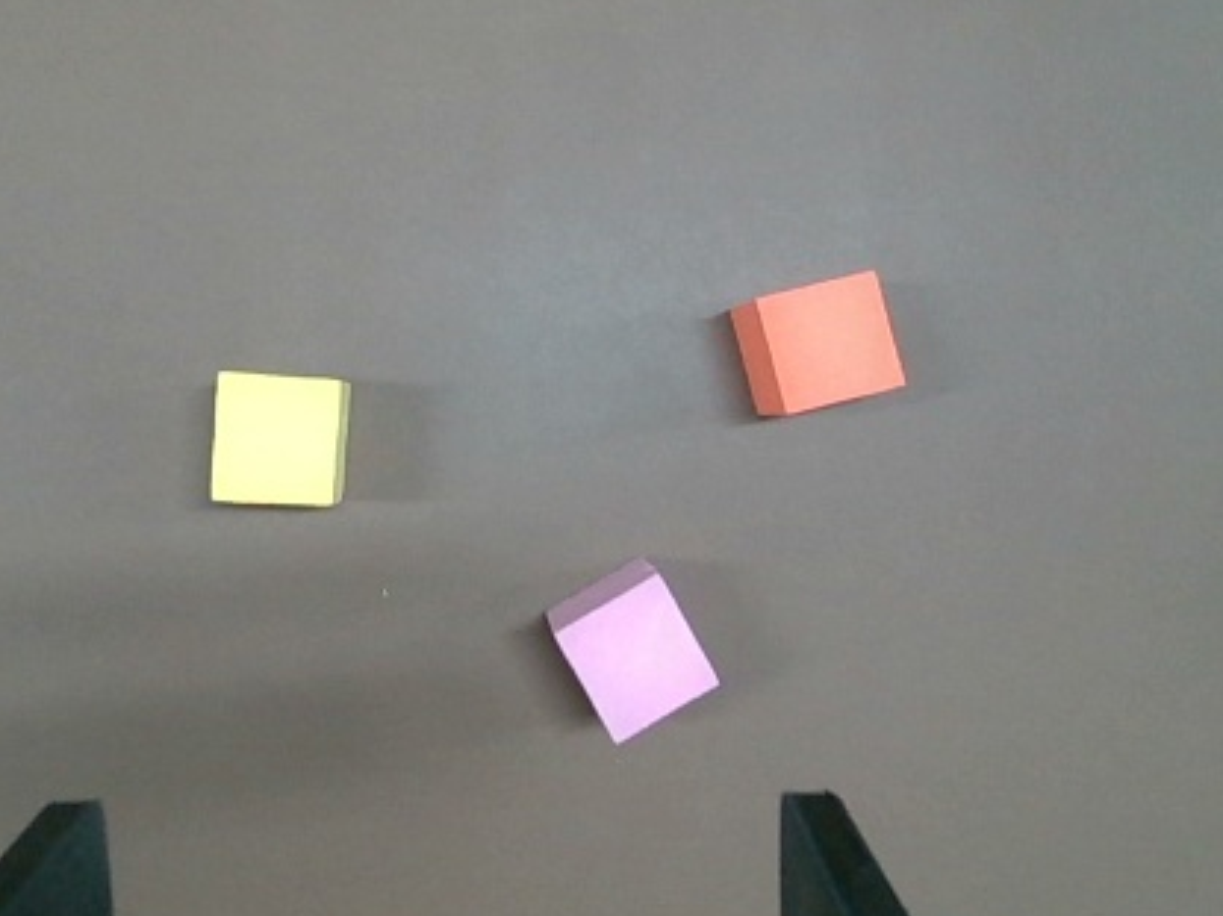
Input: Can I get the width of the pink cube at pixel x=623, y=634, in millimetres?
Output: 60 mm.
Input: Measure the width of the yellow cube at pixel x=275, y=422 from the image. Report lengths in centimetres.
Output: 6.0 cm.
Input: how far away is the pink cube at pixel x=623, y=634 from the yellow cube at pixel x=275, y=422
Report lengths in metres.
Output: 0.195 m.
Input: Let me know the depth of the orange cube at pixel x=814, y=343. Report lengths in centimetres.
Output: 55.5 cm.
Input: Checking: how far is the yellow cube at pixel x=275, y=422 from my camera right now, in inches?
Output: 21.5 in.
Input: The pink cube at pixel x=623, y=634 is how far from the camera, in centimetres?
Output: 55.0 cm.
